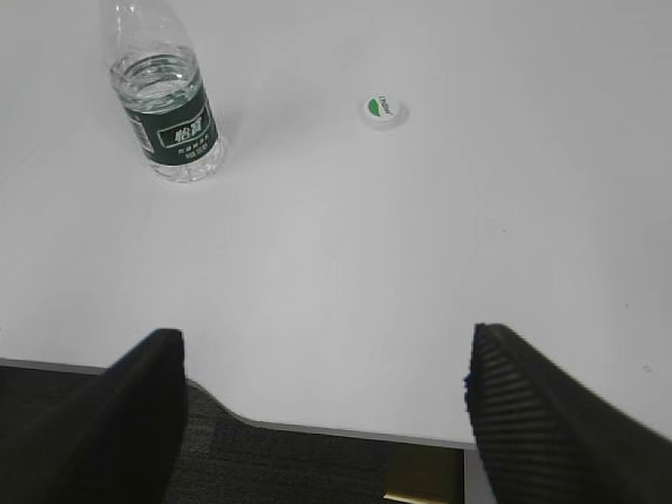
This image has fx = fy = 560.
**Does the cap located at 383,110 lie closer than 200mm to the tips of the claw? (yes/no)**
no

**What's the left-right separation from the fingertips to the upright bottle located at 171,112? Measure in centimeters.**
Estimate: 10.2cm to the left.

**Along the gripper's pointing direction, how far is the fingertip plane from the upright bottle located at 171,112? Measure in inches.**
Approx. 11.3in.

